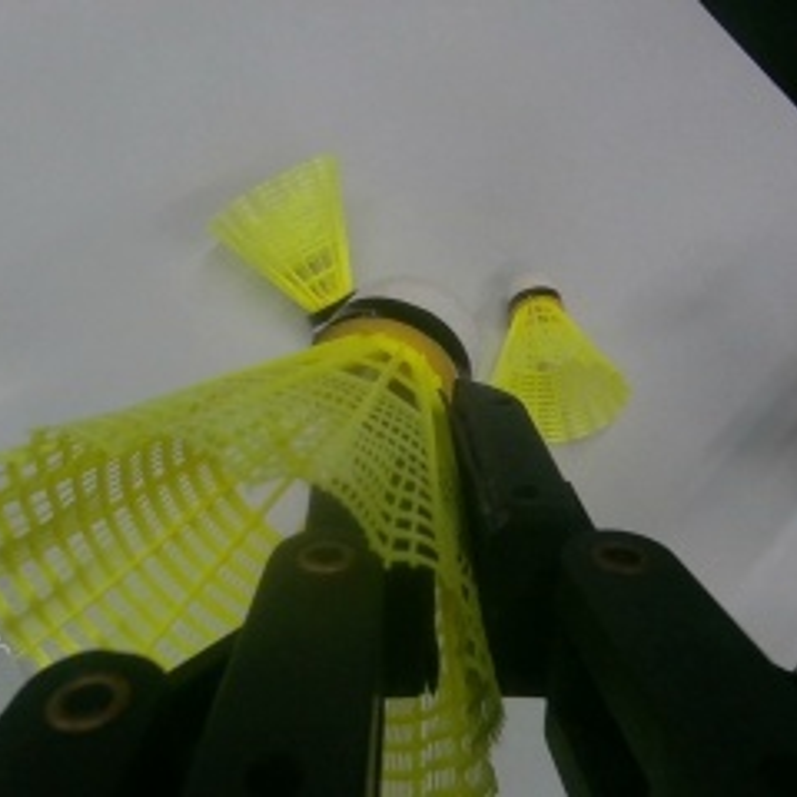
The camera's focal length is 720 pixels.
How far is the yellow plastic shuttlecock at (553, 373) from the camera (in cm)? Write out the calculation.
Real span ≈ 6.6 cm
Edges: (512, 321), (599, 431)
Span in pixels = √((599 - 512)² + (431 - 321)²) = 140 px
Depth = focal length · real span / span in pixels = 720 · 6.6 / 140 = 33.9 cm
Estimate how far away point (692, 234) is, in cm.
41.8
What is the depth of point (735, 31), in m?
0.50
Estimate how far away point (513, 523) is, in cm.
7.5
